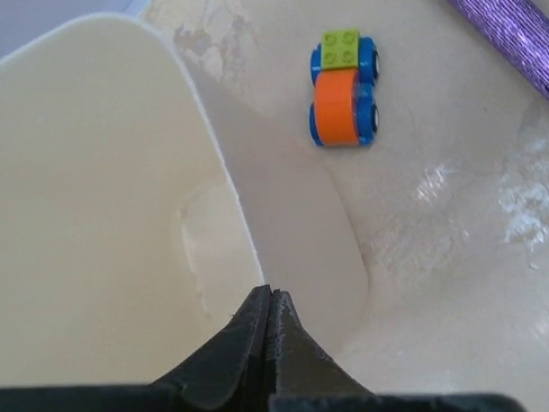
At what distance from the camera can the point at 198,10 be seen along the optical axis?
476mm

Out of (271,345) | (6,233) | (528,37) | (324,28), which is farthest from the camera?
(324,28)

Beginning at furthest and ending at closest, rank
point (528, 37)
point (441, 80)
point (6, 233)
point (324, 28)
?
point (324, 28), point (441, 80), point (528, 37), point (6, 233)

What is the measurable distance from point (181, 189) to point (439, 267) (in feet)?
0.811

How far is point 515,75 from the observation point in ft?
1.179

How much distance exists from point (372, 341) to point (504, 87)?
0.249m

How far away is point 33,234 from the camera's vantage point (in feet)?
1.014

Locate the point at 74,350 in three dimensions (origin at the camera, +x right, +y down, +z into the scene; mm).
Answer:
(-152, 110, 334)

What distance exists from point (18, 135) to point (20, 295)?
114 mm

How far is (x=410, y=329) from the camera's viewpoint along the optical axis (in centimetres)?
38.3

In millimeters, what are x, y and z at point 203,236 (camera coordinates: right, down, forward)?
(-72, 32, 449)

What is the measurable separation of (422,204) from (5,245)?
0.322 metres

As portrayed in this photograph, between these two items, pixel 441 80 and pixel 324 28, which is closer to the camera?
pixel 441 80

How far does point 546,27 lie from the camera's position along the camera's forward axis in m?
0.326

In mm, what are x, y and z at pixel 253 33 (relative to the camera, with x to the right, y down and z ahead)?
(-21, -175, 451)

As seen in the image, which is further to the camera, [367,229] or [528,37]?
[367,229]

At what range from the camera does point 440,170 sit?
379 millimetres

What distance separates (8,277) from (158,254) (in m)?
0.138

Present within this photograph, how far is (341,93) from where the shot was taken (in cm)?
36.0

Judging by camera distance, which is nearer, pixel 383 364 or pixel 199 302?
pixel 383 364

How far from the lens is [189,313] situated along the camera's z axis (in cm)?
43.7

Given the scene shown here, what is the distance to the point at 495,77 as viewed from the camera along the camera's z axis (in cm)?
36.5

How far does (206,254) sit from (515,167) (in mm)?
297
